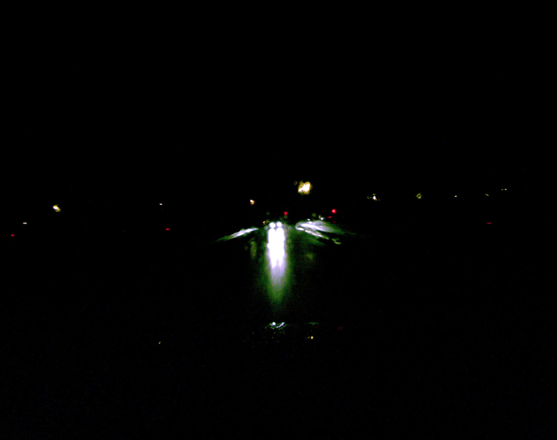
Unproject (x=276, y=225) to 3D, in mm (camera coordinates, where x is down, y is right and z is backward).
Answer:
(613, -567, -38119)

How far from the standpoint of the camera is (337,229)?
1230cm

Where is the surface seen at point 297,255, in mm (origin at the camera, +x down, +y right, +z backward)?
(1544, 853, -9114)

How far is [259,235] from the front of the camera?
2342 cm

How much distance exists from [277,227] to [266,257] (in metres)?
29.3

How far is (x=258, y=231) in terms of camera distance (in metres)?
29.7

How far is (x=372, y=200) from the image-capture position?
60.5 m

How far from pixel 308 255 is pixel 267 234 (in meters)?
14.3

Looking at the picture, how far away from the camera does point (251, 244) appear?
14.2m

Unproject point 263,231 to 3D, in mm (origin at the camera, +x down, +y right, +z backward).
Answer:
(1451, -2503, -29842)

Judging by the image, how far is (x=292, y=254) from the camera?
936cm

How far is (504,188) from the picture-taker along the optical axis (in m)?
24.5

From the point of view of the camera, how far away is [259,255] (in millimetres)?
9229

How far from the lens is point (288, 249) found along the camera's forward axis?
1104 cm

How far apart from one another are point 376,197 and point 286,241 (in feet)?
182
